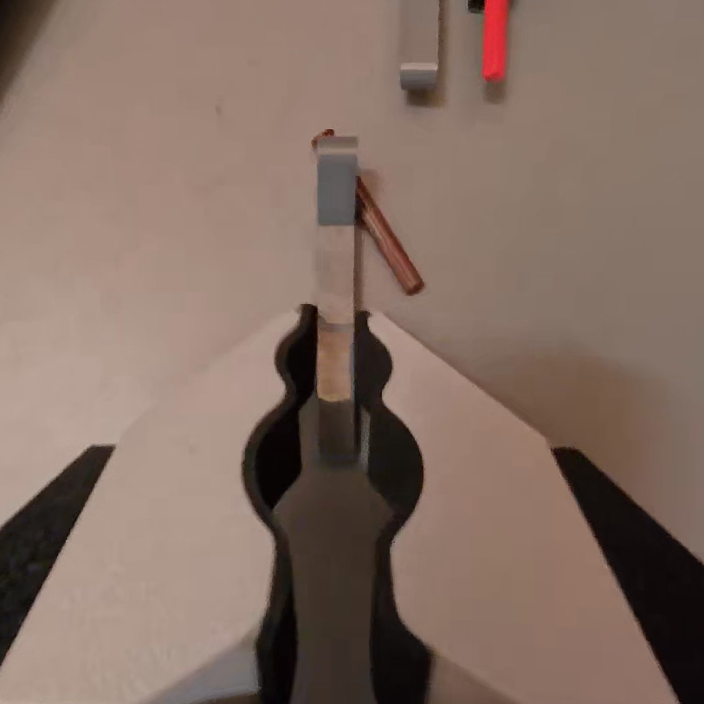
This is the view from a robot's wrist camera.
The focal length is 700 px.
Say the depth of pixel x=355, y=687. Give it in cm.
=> about 14.6 centimetres
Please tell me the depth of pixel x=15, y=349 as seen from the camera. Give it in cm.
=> about 14.7 centimetres
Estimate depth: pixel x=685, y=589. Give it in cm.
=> about 7.6 centimetres
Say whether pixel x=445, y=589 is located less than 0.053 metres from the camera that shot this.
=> no
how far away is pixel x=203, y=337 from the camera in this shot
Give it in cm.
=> about 15.2 centimetres
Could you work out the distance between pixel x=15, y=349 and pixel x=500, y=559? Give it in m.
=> about 0.115 metres
